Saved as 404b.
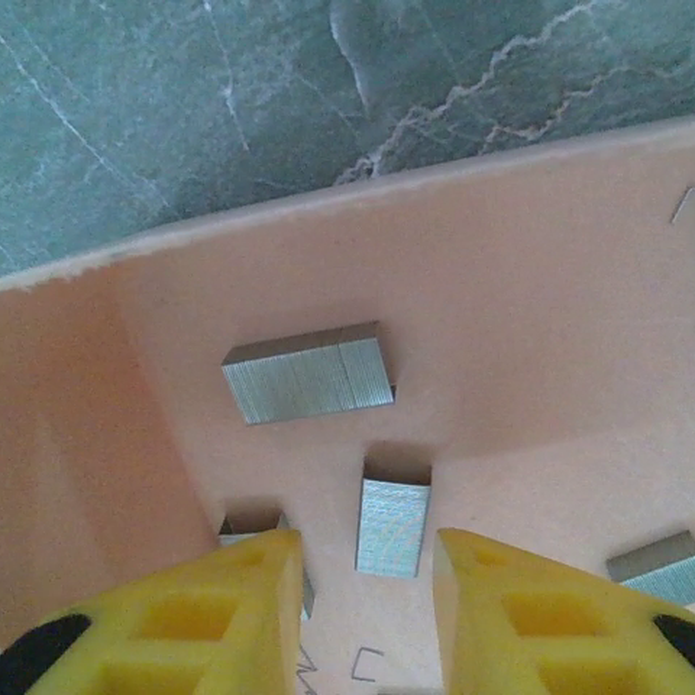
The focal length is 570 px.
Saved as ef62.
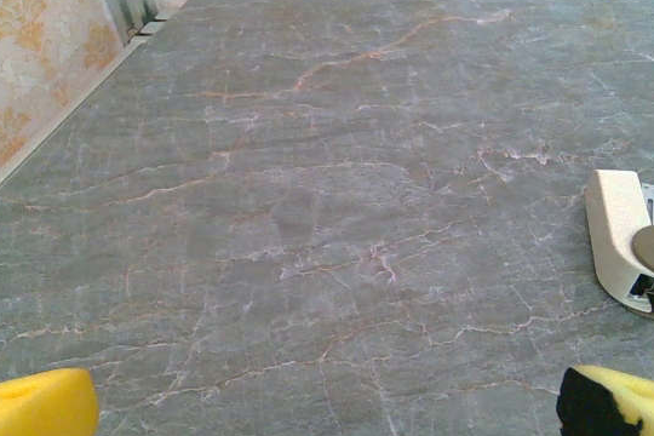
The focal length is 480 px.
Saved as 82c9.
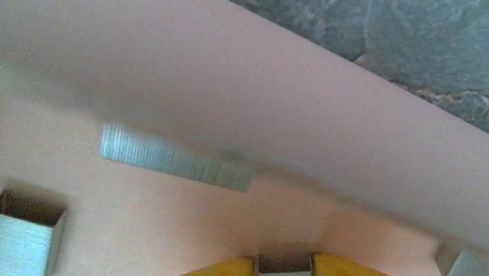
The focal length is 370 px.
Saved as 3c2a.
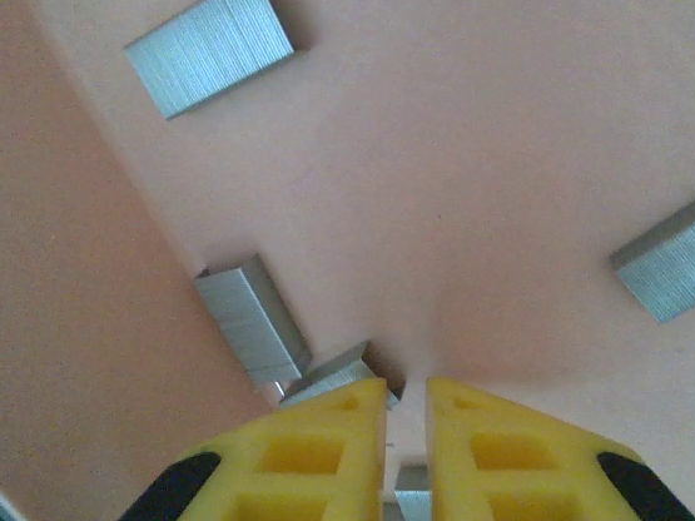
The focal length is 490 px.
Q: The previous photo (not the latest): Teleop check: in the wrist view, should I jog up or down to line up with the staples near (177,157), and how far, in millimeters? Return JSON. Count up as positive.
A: {"up_mm": 40}
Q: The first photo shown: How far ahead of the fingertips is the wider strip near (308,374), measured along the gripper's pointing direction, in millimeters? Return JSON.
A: {"result_mm": 12}
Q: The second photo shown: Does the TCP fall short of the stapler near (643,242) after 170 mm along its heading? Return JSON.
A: {"result": false}
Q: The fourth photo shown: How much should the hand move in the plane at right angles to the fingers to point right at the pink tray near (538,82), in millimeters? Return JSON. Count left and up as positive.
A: {"left_mm": -19, "up_mm": 59}
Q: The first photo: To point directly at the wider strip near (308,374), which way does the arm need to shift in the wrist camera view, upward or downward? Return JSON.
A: {"result": "up"}
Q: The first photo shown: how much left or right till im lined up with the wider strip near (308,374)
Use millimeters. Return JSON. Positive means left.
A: {"left_mm": 10}
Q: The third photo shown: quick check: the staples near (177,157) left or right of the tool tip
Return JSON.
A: {"result": "left"}
